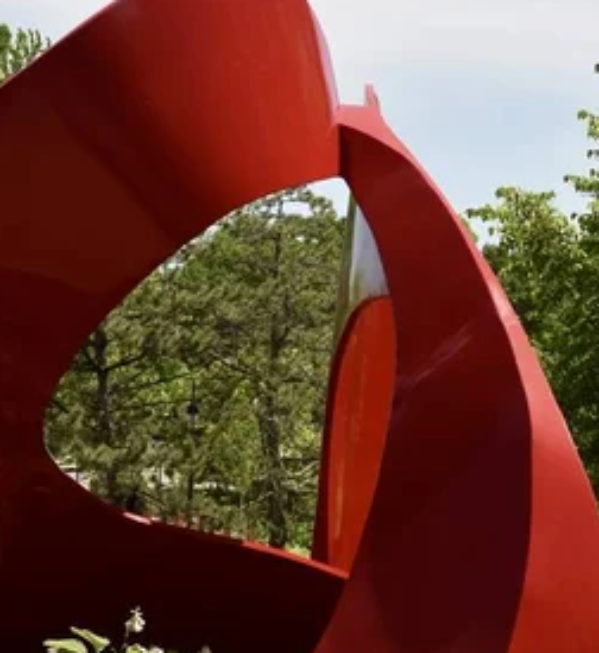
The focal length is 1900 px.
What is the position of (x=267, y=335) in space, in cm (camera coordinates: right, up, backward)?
(-55, -16, -3254)

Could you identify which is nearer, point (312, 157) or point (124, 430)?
point (312, 157)

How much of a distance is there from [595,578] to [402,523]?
98cm

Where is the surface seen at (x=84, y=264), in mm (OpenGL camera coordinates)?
(-1229, 352, -10824)

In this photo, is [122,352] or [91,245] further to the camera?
[122,352]

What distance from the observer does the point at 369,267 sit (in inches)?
525

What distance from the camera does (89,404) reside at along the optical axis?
30619 millimetres

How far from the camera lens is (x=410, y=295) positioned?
1007 centimetres

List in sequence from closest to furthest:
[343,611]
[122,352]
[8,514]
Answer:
[343,611], [8,514], [122,352]

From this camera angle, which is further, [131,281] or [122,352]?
[122,352]

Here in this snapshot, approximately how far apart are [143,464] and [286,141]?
1996 cm

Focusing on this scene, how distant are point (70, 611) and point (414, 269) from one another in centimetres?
323

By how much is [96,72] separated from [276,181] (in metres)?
1.63

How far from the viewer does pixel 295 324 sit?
32.9 m

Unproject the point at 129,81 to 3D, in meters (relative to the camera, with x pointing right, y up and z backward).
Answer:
(-0.94, 1.35, -10.40)

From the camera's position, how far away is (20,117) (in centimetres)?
1025

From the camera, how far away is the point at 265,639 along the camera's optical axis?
488 inches

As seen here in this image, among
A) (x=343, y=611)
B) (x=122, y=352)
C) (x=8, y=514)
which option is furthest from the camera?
(x=122, y=352)

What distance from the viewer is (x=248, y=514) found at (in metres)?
33.7

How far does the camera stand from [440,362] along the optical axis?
9.63 meters

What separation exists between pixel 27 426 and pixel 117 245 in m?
1.20

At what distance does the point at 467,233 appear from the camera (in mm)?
9988

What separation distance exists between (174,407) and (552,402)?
23348 millimetres
